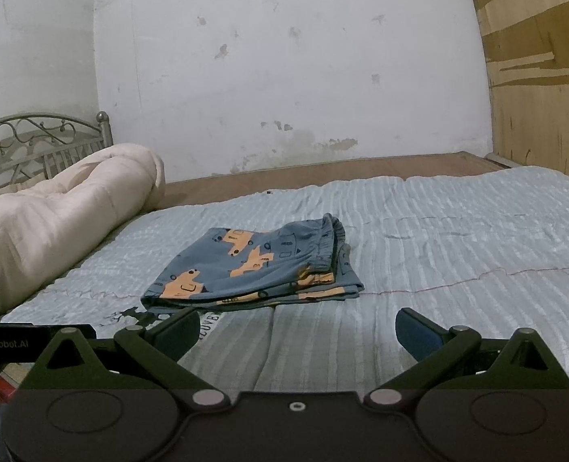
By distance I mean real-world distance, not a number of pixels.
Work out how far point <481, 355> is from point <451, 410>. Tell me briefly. About 0.042 meters.
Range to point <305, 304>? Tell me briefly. Roughly 0.279 meters.
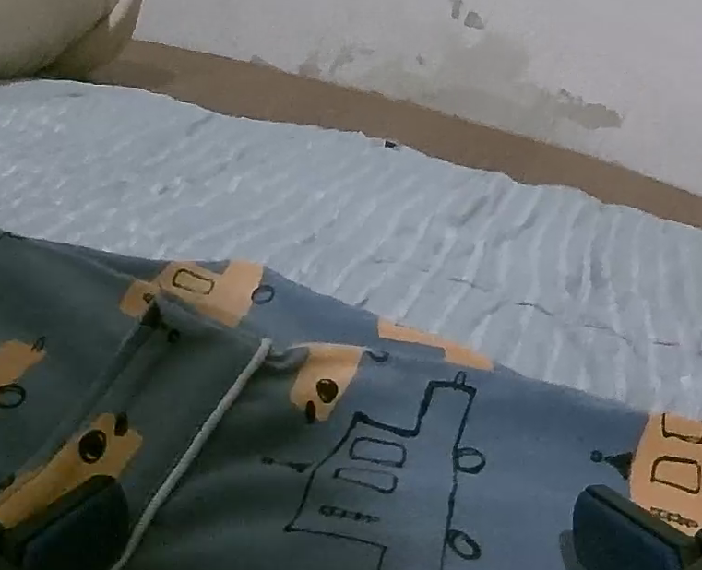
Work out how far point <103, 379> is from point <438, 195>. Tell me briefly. About 0.350 meters.
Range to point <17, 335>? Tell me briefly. Roughly 0.206 meters.
